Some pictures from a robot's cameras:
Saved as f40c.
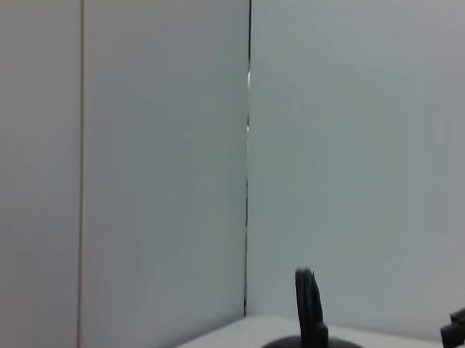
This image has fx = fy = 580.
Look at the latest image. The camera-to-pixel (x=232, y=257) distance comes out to 94.3 centimetres.
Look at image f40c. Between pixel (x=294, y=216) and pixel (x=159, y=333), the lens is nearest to pixel (x=159, y=333).
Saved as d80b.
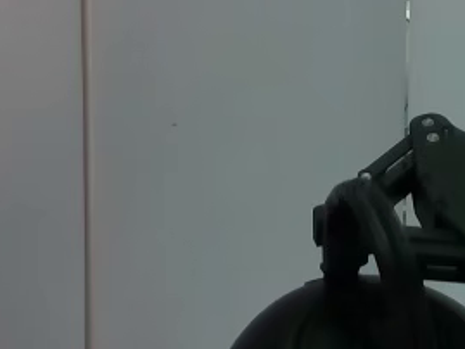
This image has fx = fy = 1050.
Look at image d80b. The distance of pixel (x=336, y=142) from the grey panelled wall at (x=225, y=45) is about 16.1 centimetres.
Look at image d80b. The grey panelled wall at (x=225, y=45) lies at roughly 70.3 centimetres from the camera.
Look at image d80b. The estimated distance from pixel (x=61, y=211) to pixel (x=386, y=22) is 39.9 centimetres.
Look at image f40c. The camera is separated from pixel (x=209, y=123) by 86.9 centimetres.
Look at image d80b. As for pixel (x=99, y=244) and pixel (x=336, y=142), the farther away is pixel (x=336, y=142).
